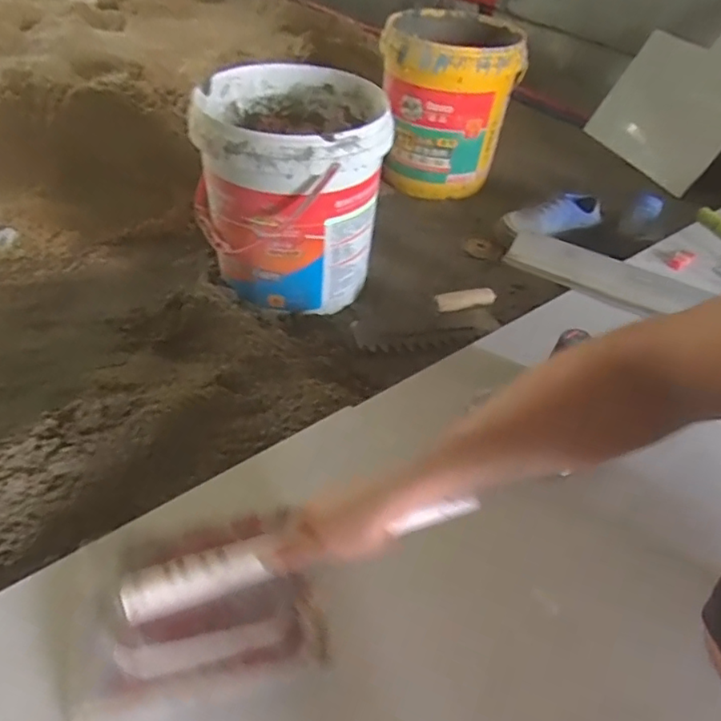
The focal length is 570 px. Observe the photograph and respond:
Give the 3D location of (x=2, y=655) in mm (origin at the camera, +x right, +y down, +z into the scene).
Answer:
(-310, 255, 496)

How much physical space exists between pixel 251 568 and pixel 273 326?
1.683 ft

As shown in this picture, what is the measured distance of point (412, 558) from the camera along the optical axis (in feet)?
1.97

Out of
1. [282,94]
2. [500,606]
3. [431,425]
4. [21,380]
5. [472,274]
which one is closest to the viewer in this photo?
[500,606]

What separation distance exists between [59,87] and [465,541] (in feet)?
4.17

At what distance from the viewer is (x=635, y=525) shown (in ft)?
2.40

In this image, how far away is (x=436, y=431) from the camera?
0.75 meters

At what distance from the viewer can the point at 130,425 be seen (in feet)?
2.27

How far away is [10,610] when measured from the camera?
0.52 metres

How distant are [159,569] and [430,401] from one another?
39.6 cm

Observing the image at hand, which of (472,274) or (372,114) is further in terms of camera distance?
(472,274)

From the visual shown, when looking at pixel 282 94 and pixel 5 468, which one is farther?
pixel 282 94

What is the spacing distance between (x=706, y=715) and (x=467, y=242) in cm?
94.9

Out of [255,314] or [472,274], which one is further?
[472,274]

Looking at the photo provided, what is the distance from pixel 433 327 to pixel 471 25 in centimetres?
78.2

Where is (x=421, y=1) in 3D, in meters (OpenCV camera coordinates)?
(0.240, -1.406, 2.246)

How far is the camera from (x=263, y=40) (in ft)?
5.30

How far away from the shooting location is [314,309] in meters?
1.02

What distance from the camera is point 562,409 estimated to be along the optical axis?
41.3 centimetres

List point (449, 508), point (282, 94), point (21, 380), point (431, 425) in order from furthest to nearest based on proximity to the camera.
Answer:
1. point (282, 94)
2. point (21, 380)
3. point (431, 425)
4. point (449, 508)

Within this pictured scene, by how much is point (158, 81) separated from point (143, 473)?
1099mm

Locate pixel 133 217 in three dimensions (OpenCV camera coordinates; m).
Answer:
(-0.518, -0.326, 1.309)

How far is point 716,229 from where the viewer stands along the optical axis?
3.673 feet
